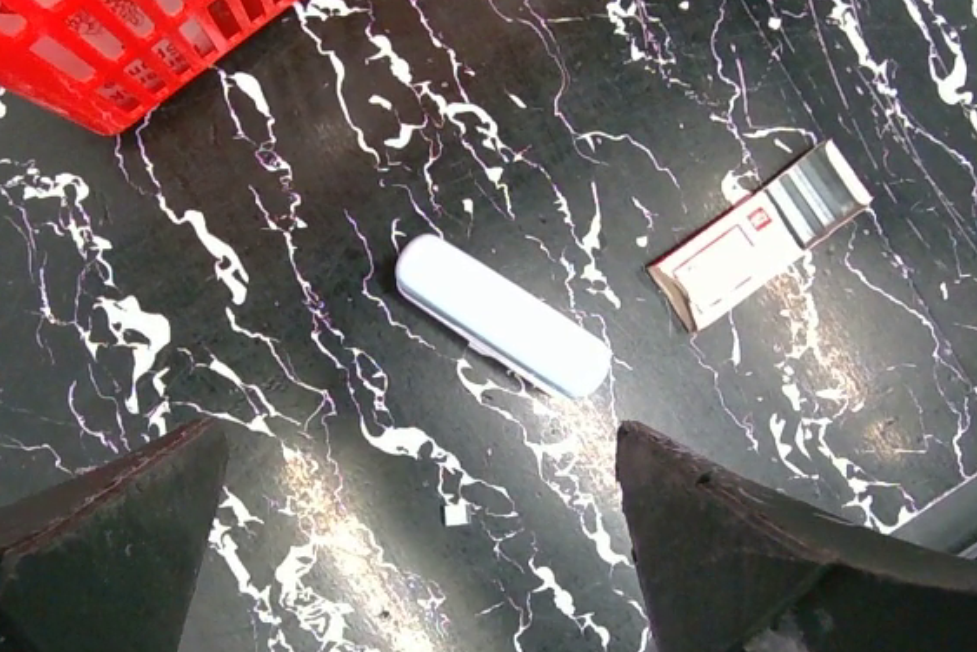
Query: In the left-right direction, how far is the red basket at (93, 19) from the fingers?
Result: It's 12 cm to the left.
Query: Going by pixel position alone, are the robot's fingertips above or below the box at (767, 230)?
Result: In the photo, the robot's fingertips are below the box at (767, 230).
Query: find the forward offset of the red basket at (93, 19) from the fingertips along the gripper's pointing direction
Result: 16 cm or so.
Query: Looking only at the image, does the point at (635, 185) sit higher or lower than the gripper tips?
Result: The point at (635, 185) is higher in the image.
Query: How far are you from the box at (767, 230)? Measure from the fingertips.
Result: roughly 27 cm
